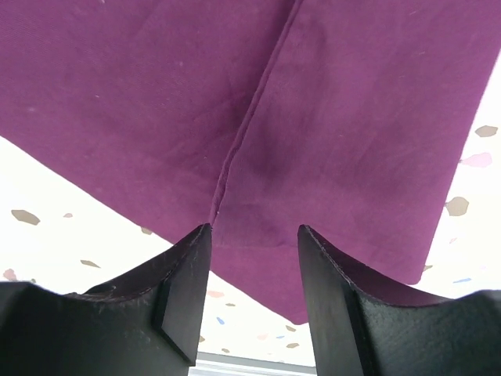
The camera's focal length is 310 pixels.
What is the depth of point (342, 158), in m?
0.167
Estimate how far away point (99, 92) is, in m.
0.152
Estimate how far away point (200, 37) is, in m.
0.136
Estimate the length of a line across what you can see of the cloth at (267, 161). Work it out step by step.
Physical size ≈ 24.4 cm
Edges: (41, 161), (456, 161)
Apparent size = 456 - 41 = 415 px
